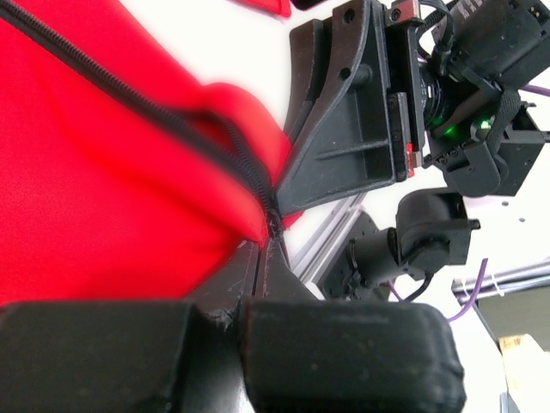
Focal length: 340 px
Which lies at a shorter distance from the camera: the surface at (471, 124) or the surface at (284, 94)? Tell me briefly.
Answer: the surface at (471, 124)
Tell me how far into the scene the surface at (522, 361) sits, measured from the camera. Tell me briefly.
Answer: 709 millimetres.
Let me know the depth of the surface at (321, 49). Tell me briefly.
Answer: Estimated at 197 millimetres.
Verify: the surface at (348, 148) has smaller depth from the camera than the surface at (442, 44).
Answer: yep
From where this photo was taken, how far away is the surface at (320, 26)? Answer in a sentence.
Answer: The depth is 199 millimetres.
